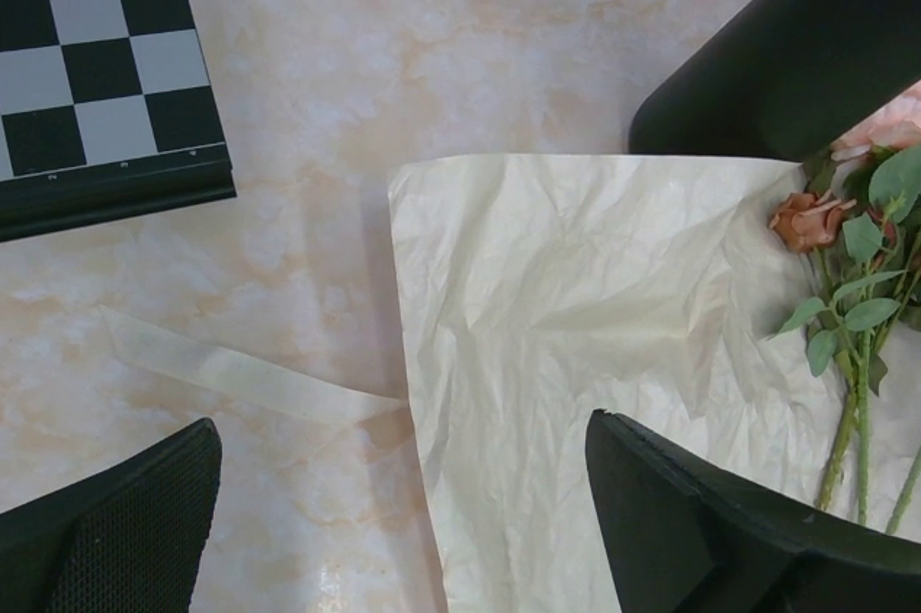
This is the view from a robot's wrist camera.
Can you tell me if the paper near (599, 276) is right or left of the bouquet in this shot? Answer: left
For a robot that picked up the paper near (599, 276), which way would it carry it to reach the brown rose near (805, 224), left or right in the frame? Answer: right
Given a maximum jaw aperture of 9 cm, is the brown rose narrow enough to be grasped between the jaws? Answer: yep
